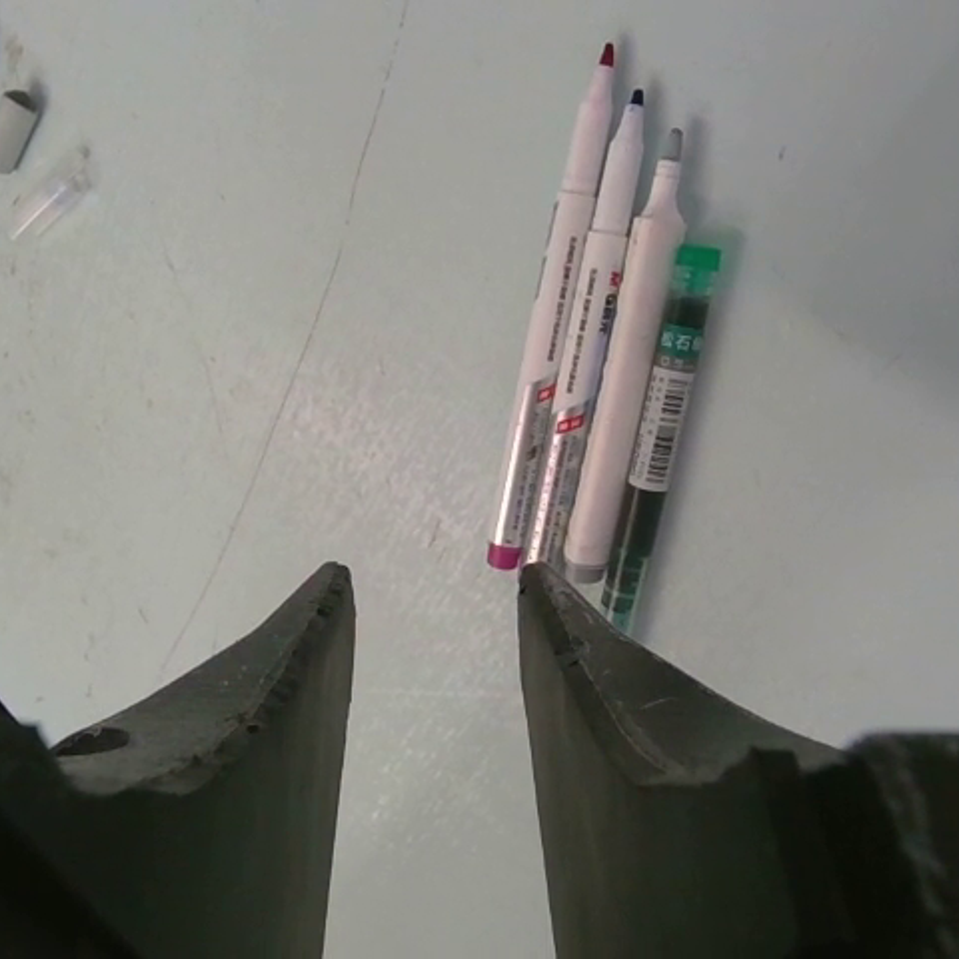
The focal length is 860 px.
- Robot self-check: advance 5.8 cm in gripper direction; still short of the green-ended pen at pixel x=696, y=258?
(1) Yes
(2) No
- (1)
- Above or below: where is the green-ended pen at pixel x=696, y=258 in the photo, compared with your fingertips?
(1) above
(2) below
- (1)
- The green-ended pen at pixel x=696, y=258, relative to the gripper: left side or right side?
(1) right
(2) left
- (1)
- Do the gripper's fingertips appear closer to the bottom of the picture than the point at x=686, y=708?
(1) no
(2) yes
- (1)
